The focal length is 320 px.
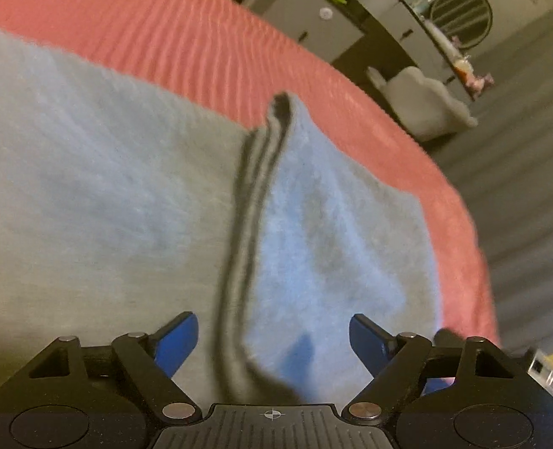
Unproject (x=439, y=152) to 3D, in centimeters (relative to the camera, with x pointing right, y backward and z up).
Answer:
(91.2, -156.9, 41.5)

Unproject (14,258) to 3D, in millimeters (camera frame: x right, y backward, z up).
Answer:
(-98, -87, -11)

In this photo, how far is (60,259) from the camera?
0.103 metres

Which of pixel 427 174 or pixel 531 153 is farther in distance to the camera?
pixel 531 153

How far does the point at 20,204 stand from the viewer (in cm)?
9.5

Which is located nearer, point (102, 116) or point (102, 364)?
point (102, 364)

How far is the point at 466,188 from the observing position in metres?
1.389

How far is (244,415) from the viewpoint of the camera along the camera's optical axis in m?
0.059

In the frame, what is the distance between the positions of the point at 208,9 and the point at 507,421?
1.447 feet

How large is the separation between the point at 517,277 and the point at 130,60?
150.4 cm

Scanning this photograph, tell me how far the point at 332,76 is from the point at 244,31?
18.9 centimetres

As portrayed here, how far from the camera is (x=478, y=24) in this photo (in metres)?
1.319

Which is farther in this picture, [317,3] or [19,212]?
[317,3]

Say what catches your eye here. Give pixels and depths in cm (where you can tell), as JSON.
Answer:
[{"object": "pale chair", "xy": [423, 99], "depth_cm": 124.2}, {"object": "round mirror", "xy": [463, 17]}, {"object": "red ribbed bedspread", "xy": [194, 36], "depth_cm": 27.2}]

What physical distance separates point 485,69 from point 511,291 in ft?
4.286

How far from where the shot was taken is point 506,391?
0.054 metres

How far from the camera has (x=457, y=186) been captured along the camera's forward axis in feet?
4.714

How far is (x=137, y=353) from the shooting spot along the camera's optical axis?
0.081m
